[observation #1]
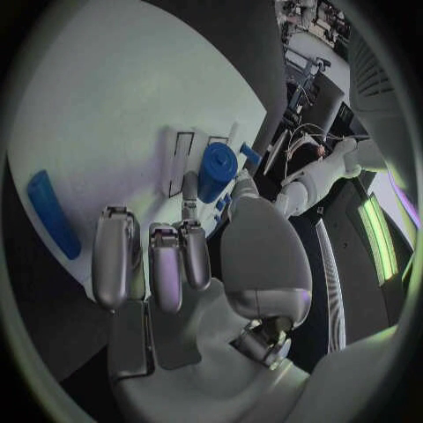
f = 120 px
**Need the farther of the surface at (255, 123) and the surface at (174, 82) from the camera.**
The surface at (255, 123)

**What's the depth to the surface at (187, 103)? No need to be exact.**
83 millimetres

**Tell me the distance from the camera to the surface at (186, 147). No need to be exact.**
98 millimetres

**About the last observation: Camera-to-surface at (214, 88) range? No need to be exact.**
93 millimetres

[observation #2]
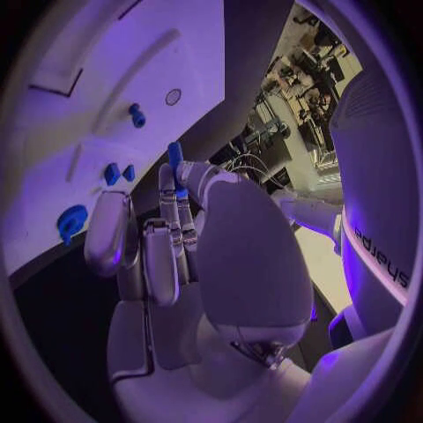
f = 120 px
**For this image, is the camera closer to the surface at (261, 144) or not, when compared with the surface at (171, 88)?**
Nope

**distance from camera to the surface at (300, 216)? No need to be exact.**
369 millimetres

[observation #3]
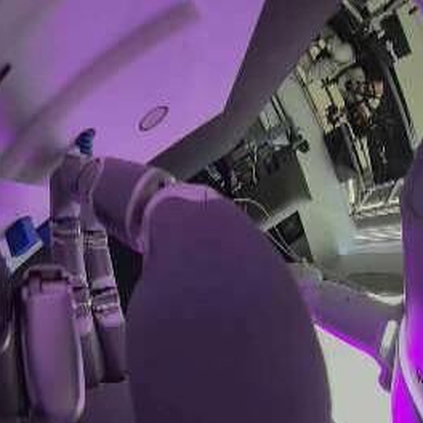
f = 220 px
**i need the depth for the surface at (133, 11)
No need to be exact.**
67 millimetres

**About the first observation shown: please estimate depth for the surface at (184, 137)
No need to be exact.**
90 millimetres

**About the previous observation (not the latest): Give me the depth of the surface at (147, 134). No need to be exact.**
145 millimetres

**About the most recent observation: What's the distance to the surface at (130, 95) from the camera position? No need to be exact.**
101 millimetres

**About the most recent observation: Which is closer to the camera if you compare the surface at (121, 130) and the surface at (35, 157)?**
The surface at (35, 157)

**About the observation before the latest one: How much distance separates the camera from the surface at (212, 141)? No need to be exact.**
405 millimetres

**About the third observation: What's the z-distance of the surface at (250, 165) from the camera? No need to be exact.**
1615 millimetres

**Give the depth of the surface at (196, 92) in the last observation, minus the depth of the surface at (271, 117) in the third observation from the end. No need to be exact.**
-142 millimetres

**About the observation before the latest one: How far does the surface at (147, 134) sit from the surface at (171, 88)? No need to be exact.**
66 millimetres

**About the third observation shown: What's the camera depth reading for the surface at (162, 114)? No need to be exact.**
150 millimetres

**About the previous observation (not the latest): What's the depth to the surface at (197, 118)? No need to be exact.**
205 millimetres

